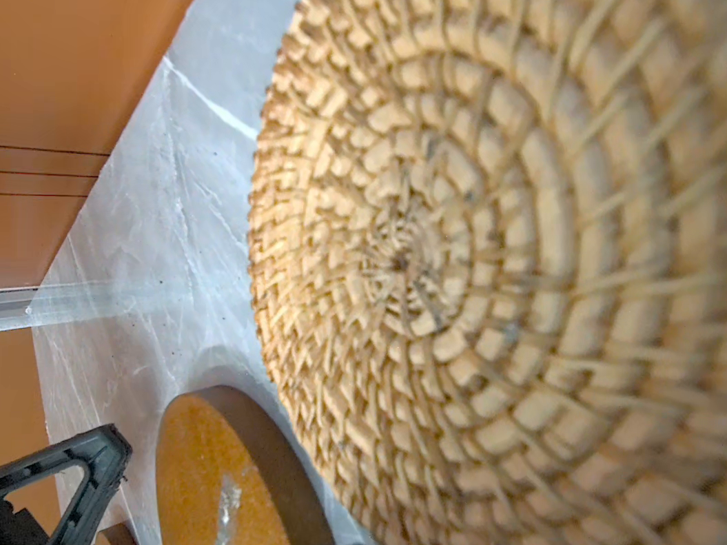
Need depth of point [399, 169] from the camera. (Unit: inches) Roughly 3.0 inches.
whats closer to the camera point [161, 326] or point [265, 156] Point [265, 156].
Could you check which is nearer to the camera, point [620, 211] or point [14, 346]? Point [620, 211].
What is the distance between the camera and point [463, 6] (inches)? Roughly 2.6 inches.
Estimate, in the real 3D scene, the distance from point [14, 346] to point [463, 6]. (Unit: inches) Roughly 27.2 inches.
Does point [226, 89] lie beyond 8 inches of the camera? No.
